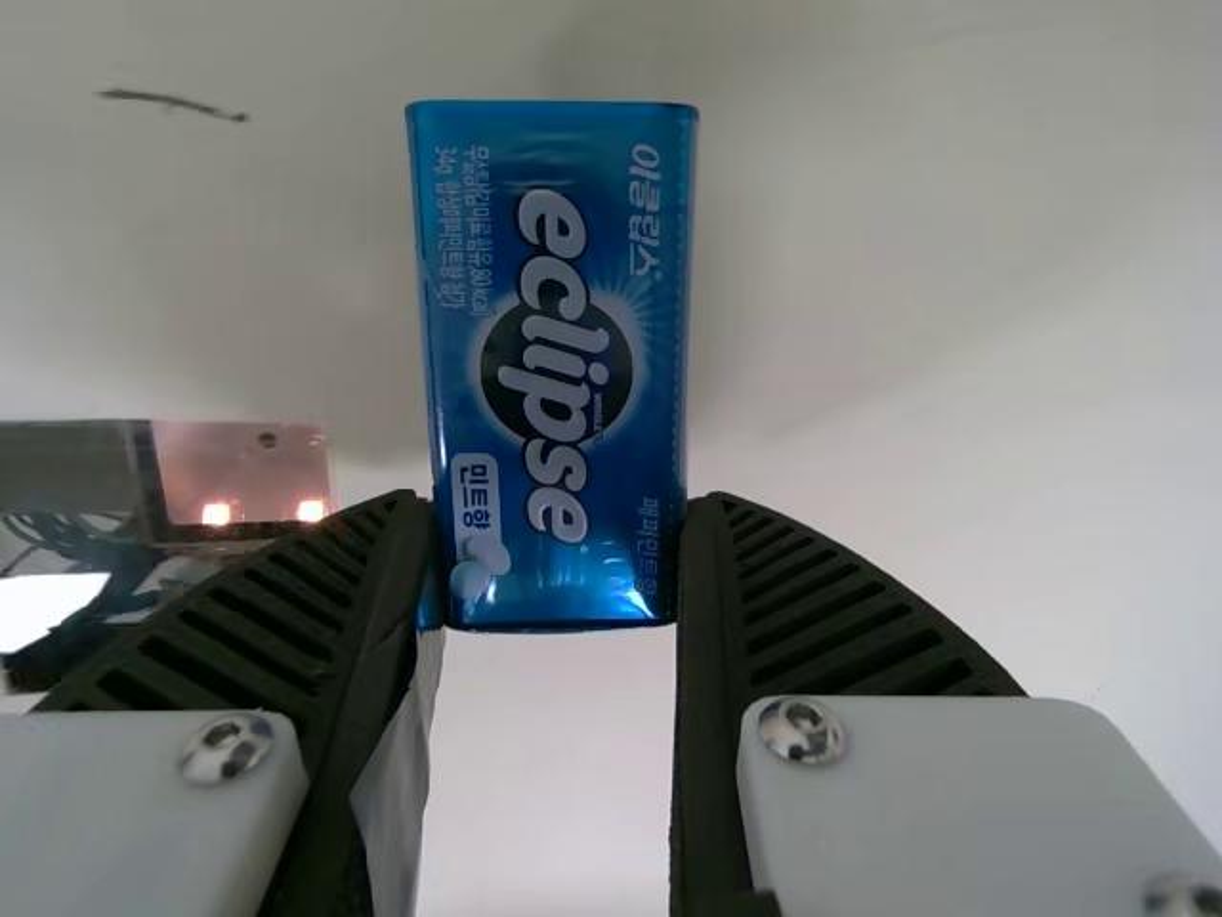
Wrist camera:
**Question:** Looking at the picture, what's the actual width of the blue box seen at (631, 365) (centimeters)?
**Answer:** 3.7 cm

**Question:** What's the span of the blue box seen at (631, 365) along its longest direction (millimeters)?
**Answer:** 77 mm

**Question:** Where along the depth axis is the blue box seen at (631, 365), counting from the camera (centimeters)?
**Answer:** 10.8 cm

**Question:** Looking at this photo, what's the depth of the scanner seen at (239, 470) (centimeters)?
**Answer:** 14.2 cm

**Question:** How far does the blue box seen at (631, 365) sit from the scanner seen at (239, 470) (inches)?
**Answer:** 3.3 in

